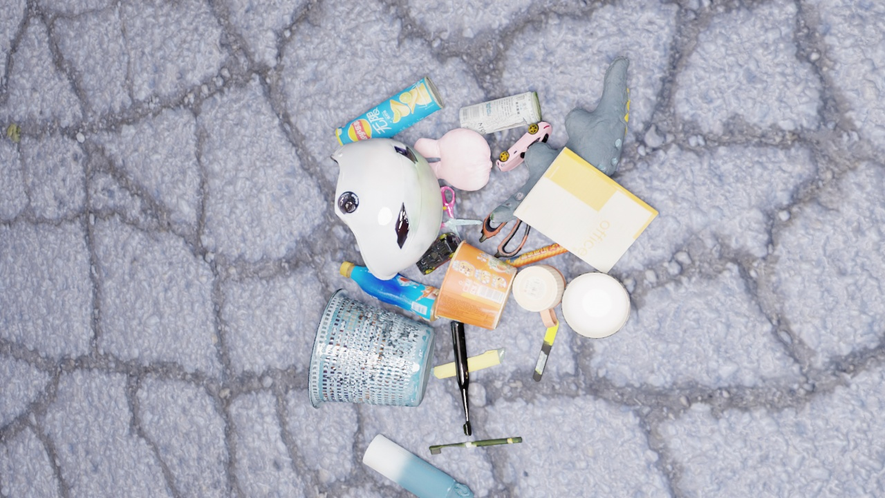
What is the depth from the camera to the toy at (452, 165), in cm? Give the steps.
Edge pixels: (414, 148), (489, 148)
Real size parallel to the image plane ~ 14.3 cm
Size in the image = 489 - 414 = 75 px
Focal length ~ 630 px
Distance from the camera = focal length * real size / size in the image = 630 * 14.3 / 75 = 120.1 cm
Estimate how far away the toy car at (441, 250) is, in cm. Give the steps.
Edge pixels: (455, 233), (422, 274)
Real size parallel to the image plane ~ 10.0 cm
Size in the image = sqrt((455 - 422)**2 + (274 - 233)**2) = 53 px
Distance from the camera = focal length * real size / size in the image = 630 * 10.0 / 53 = 118.9 cm
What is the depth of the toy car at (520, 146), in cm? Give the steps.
Edge pixels: (499, 169), (548, 123)
Real size parallel to the image plane ~ 12.5 cm
Size in the image = sqrt((548 - 499)**2 + (169 - 123)**2) = 67 px
Distance from the camera = focal length * real size / size in the image = 630 * 12.5 / 67 = 117.5 cm
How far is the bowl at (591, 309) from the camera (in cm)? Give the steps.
Edge pixels: (561, 304), (630, 304)
Real size parallel to the image plane ~ 12.2 cm
Size in the image = 630 - 561 = 69 px
Distance from the camera = focal length * real size / size in the image = 630 * 12.2 / 69 = 111.4 cm
